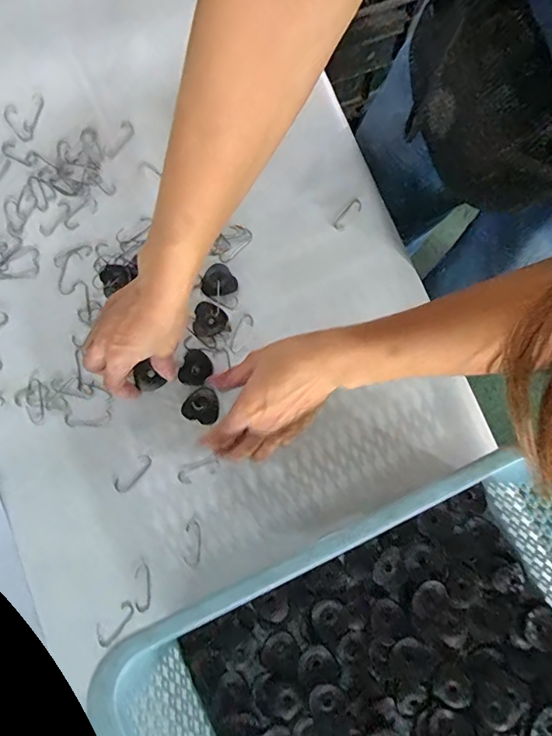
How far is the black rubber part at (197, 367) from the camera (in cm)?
46.6
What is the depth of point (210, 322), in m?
0.464
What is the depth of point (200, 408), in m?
0.458
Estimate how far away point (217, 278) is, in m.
0.473
